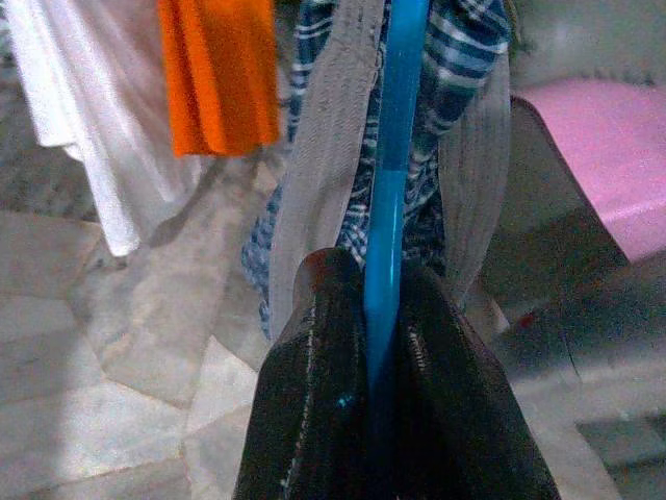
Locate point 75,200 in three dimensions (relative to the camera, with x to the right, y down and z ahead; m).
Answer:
(-0.620, -0.118, 1.000)

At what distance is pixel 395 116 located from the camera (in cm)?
7.8

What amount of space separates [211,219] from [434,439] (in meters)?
1.028

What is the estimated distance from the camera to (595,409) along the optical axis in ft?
0.993

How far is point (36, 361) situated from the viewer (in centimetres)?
78.0

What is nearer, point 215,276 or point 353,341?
point 353,341

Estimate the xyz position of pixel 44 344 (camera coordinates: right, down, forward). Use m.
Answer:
(-0.555, 0.179, 0.800)

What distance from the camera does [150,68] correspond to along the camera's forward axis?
74.9cm

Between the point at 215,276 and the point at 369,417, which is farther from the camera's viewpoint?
the point at 215,276

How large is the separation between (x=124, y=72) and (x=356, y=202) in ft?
2.277

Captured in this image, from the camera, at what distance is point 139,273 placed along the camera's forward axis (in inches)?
35.61

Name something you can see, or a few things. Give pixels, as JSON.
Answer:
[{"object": "blue hanger bar", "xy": [387, 208]}]

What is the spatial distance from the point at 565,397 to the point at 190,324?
0.713 m

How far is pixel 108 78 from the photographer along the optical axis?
0.654 m

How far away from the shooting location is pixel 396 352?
6.9 cm

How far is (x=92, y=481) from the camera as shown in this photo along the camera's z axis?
0.671 m
